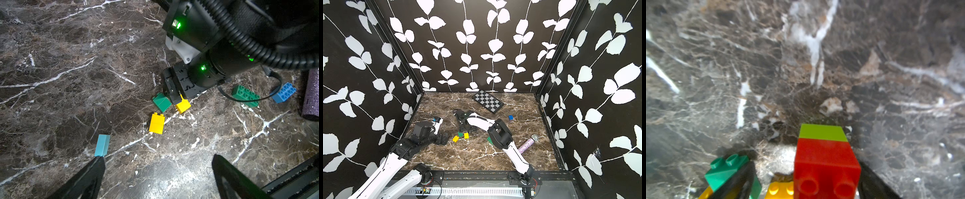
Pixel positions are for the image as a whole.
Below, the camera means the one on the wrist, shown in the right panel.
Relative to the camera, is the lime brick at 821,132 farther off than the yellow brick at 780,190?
no
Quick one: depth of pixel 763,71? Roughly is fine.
about 3 inches
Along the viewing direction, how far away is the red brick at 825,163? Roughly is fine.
about 2 inches
